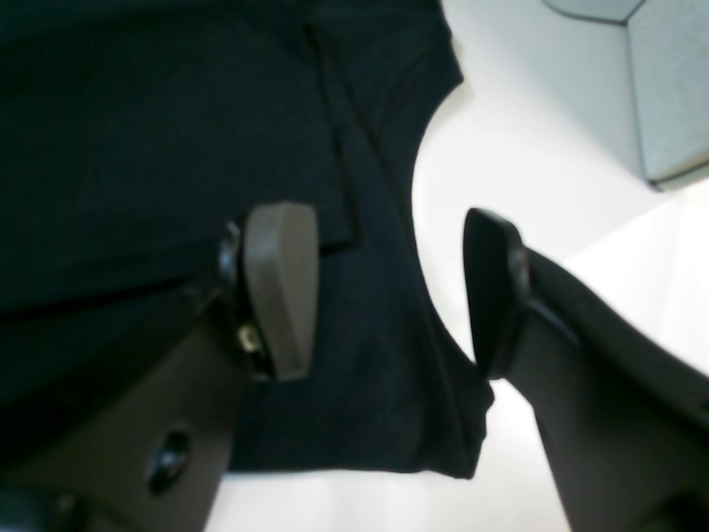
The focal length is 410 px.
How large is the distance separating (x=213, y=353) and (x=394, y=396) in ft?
0.358

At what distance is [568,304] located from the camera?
7.2 cm

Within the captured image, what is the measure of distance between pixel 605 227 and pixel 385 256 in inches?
4.79

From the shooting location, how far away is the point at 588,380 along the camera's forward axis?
0.064 m

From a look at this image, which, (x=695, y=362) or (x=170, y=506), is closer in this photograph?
(x=170, y=506)

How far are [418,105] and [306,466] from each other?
0.581ft

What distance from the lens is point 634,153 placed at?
0.716ft

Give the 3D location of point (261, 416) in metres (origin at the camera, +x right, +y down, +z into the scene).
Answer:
(-0.037, 0.061, 0.167)

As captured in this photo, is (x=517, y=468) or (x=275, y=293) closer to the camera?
(x=275, y=293)

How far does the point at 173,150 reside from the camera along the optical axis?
0.623 feet

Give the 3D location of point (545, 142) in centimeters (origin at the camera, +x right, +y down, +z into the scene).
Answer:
(10.4, -6.7, 21.2)

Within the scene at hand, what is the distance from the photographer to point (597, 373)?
2.42 inches

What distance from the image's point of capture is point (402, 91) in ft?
0.682

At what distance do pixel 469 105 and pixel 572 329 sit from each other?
175 millimetres

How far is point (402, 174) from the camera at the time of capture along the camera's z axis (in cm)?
19.8

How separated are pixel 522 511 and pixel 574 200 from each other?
15.3 centimetres

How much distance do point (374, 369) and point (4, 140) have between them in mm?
184

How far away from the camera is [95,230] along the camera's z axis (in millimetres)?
178

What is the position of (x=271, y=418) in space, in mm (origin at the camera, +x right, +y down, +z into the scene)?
(-33, 62, 167)

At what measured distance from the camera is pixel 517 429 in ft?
0.581

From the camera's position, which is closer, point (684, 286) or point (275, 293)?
point (275, 293)
